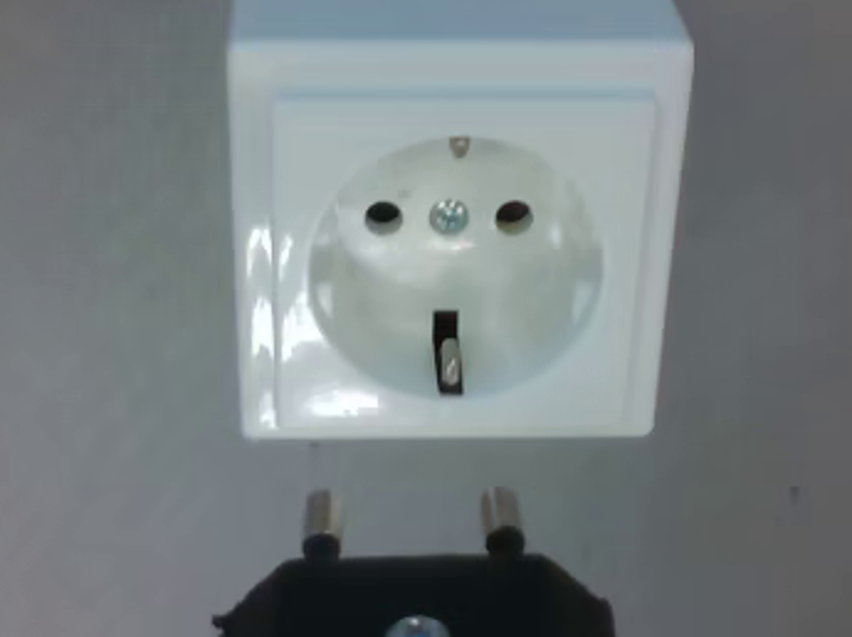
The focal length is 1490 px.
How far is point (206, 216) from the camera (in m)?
0.251
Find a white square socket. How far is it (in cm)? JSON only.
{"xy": [458, 114], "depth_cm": 18.5}
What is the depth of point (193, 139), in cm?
24.4
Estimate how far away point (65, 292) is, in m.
0.257
